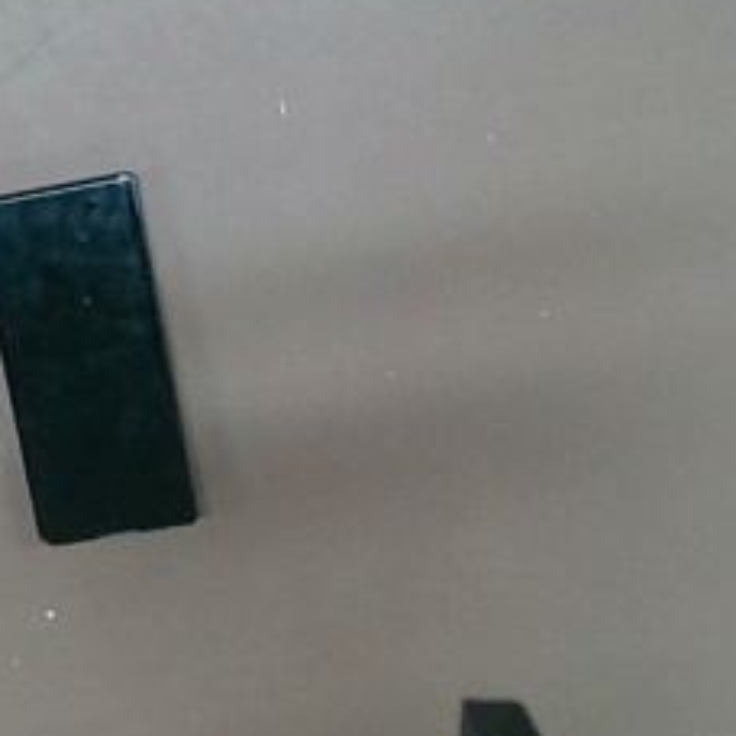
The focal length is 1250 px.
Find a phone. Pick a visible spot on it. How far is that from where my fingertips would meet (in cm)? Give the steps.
Where the fingertips would meet: pixel (103, 727), depth: about 16.4 cm
Phone: pixel (66, 250), depth: about 54.6 cm
Ahead = object depth - fingertip depth = 54.6 - 16.4 = 38.2 cm
Right of the fingertips: about -4.1 cm
Down from the fingertips: about -7.0 cm
Total distance = sqrt(ahead^2 + right^2 + down^2) = sqrt(38.2^2 + (-4.1)^2 + (-7.0)^2) = 39.1 cm
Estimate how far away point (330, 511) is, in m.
0.564
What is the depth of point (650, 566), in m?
0.563
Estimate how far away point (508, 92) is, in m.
0.534
